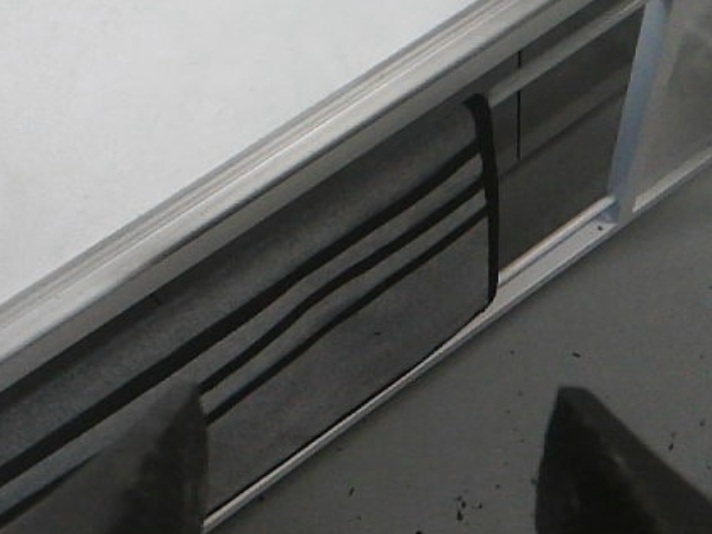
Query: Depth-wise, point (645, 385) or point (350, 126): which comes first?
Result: Point (350, 126) is closer.
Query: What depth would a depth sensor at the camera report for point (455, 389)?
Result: 111.6 cm or so.
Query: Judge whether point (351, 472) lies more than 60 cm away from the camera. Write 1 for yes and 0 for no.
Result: 1
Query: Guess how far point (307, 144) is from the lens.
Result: 33.8 cm.
